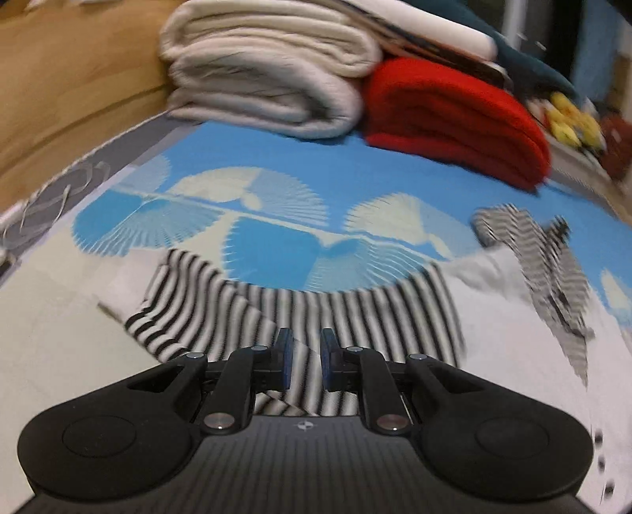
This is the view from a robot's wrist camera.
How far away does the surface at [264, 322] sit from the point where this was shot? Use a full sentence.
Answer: The distance from the camera to the surface at [264, 322] is 27.0 cm.
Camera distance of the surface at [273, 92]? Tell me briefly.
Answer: The surface at [273, 92] sits 64.0 cm from the camera.
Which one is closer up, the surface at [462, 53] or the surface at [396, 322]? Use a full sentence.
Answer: Comparing the surface at [462, 53] and the surface at [396, 322], the smaller distance from the camera belongs to the surface at [396, 322].
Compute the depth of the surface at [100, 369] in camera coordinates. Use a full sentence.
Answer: From where the picture was taken, the surface at [100, 369] is about 22.4 cm away.
